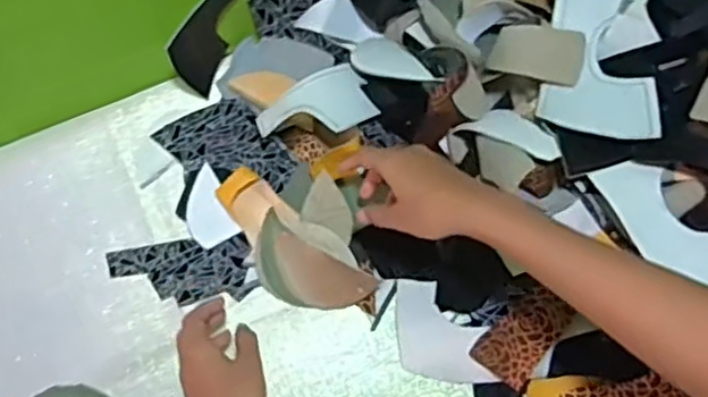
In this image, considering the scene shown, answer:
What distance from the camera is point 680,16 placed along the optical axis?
656 mm

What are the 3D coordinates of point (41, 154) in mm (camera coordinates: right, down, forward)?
(-320, -45, 721)

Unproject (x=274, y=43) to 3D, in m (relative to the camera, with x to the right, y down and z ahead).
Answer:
(-0.083, -0.158, 0.747)

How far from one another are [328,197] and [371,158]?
0.112m

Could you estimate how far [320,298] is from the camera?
67.1 cm

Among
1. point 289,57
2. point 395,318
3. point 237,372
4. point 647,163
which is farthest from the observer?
point 289,57

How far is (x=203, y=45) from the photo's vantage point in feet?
2.266

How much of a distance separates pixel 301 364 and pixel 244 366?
0.125 meters

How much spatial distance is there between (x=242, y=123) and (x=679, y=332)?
452mm

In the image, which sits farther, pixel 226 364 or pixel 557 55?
pixel 557 55

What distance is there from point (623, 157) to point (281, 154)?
31.0cm

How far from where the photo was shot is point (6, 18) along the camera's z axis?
0.575 m

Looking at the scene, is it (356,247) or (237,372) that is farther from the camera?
(356,247)

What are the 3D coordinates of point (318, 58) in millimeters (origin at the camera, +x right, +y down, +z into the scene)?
(-38, -142, 746)

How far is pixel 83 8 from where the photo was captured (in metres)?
0.618

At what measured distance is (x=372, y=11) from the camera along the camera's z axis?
29.57 inches

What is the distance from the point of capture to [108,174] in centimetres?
72.2

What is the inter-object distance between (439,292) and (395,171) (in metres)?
0.170

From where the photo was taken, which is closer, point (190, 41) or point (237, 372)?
point (237, 372)

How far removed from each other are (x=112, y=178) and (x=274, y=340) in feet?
0.772

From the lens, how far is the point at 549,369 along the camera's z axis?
655 millimetres

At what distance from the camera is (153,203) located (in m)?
0.714

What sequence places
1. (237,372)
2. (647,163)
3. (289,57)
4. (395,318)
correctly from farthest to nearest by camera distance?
(289,57) > (395,318) > (647,163) > (237,372)
